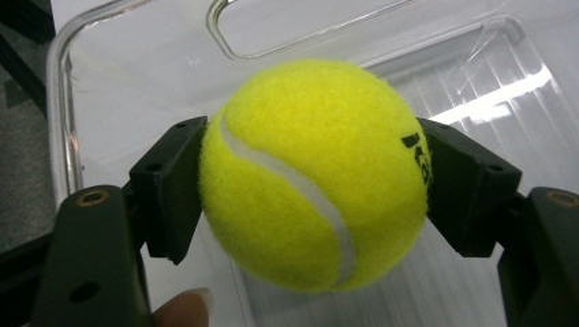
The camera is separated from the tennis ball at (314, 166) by 7.1 centimetres.
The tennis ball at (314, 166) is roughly 6.7 centimetres across.
